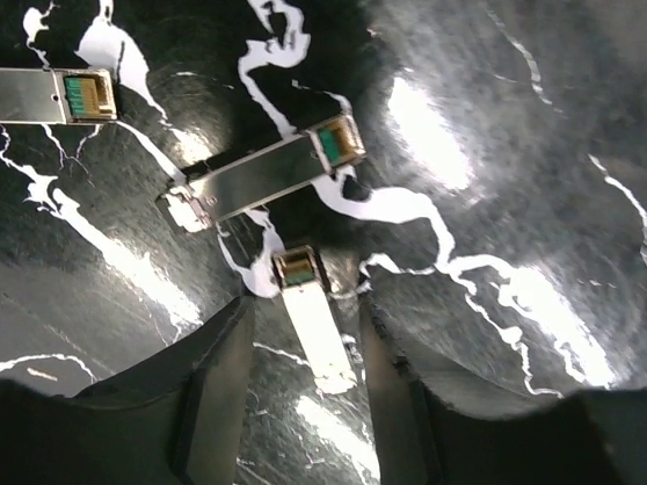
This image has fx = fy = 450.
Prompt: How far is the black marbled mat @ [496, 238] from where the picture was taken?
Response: 14.6 cm

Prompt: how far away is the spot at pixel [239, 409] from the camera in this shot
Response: 12.5 cm

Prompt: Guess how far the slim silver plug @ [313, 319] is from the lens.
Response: 15.0 cm

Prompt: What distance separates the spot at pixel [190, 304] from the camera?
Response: 15.5 cm

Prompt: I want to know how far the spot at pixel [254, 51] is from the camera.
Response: 11.7 cm

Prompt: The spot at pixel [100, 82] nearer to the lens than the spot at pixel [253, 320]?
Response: Yep

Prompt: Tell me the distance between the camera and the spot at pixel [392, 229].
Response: 14.3 cm

